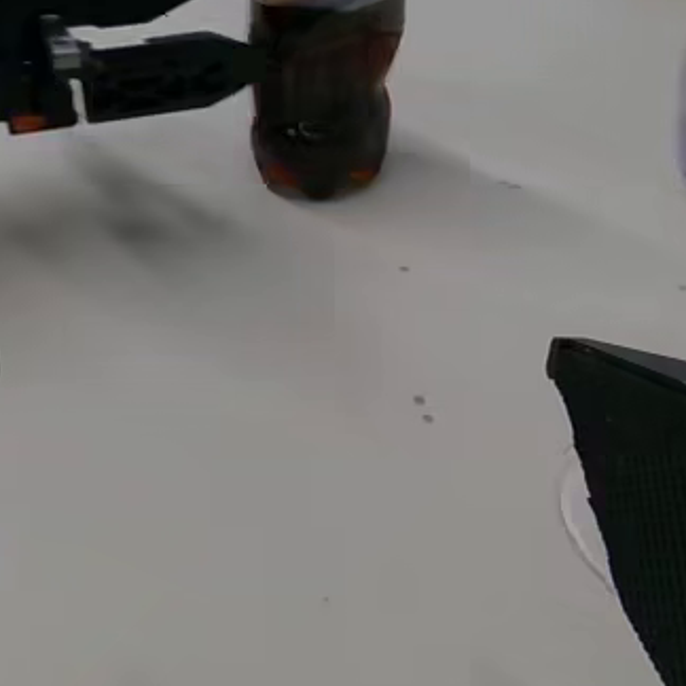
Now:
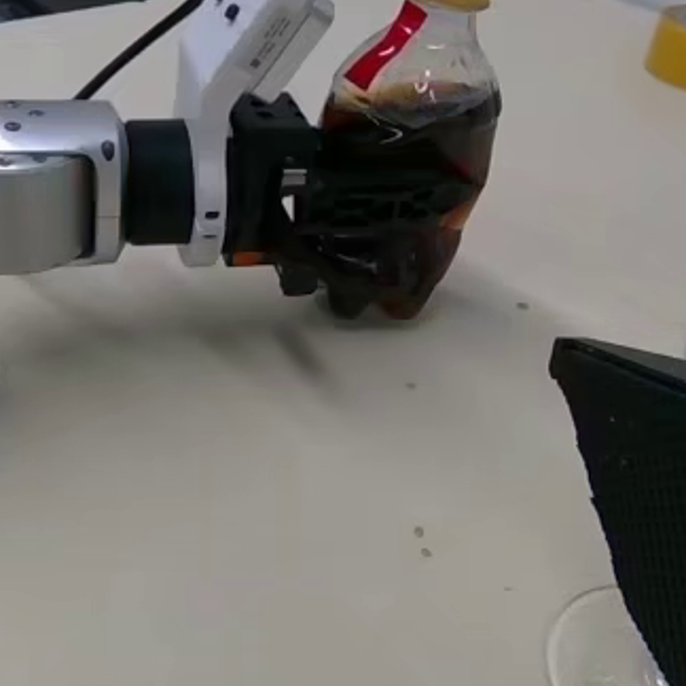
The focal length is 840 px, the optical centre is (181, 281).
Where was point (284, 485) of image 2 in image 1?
[275, 379]
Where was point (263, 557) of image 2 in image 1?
[257, 448]
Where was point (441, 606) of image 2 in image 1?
[443, 475]
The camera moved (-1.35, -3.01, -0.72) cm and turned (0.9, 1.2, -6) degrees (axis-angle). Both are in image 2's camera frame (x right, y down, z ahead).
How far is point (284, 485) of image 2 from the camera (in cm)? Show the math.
Same point in image 1: (275, 379)
Lens distortion: small
With the camera's turn undone = (275, 379) rotated by (-0.9, -1.2, 6) degrees = (246, 401)
Parallax in y = 401 - 485 = -84 px
Pixels from centre = 401 - 281 = 120 px
Depth = (focal length * move down - pixels from centre * move ahead) / parallax = (840 * (-3.01) - 120 * (-0.72)) / (-84) = (-2528.4 - (-86.4)) / (-84) = -2442 / (-84) = 29.1 cm
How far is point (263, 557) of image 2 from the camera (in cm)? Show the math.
Same point in image 1: (257, 448)
Lens distortion: small
With the camera's turn undone = (257, 448) rotated by (-0.9, -1.2, 6) degrees = (221, 468)
Parallax in y = 468 - 557 = -89 px
Pixels from centre = 468 - 281 = 187 px
Depth = (focal length * move down - pixels from centre * move ahead) / parallax = (840 * (-3.01) - 187 * (-0.72)) / (-89) = (-2528.4 - (-134.64)) / (-89) = -2393.76 / (-89) = 26.9 cm
